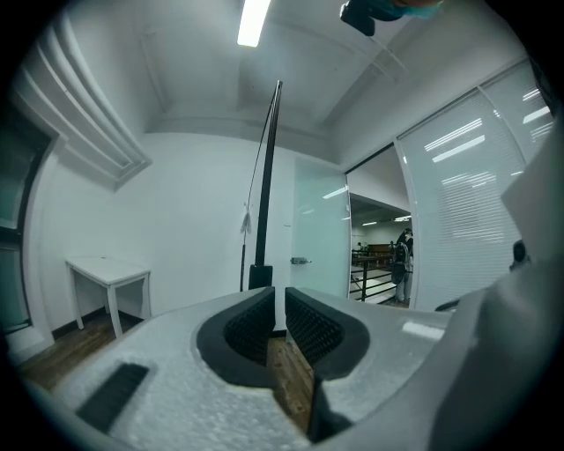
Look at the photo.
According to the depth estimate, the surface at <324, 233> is 166 centimetres from the camera.
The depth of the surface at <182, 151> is 134 centimetres.
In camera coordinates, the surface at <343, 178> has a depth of 188 centimetres.
